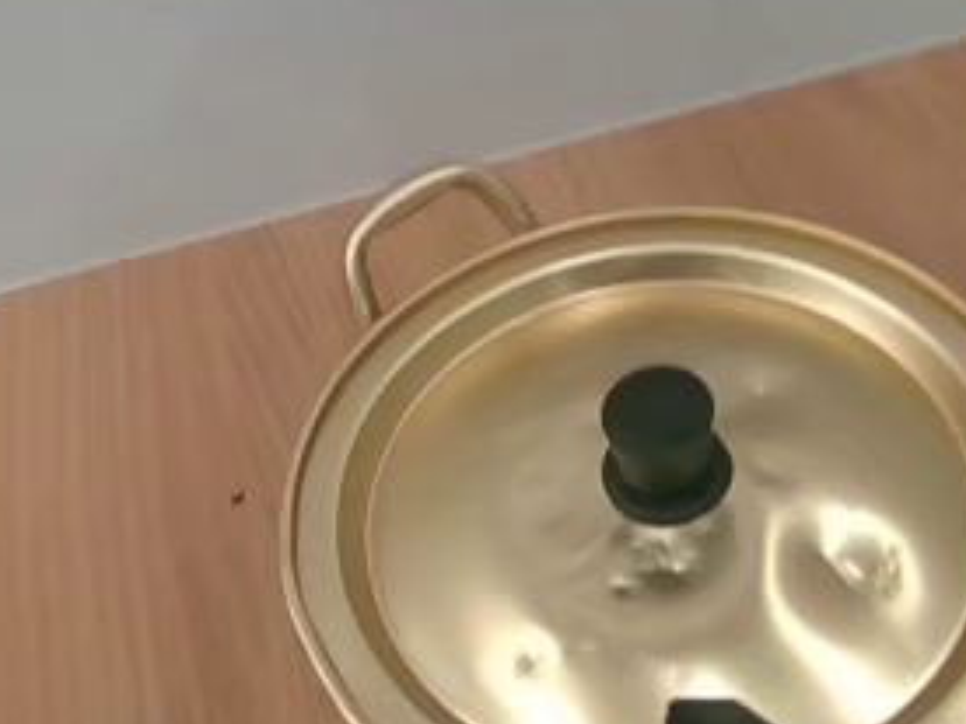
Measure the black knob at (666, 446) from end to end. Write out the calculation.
Real size ≈ 3.3 cm
Edge pixels: (666, 368), (666, 522)
Size in the image = 522 − 368 = 154 px
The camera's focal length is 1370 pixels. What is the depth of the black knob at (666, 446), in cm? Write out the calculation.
Depth = focal length × real size ÷ size in the image = 1370 × 3.3 ÷ 154 = 29.4 cm
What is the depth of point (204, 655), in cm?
37.6
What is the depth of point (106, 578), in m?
0.398
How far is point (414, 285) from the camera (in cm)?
44.9
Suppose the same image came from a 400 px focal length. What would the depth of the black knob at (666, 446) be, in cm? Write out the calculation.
Depth = focal length × real size ÷ size in the image = 400 × 3.3 ÷ 154 = 8.6 cm
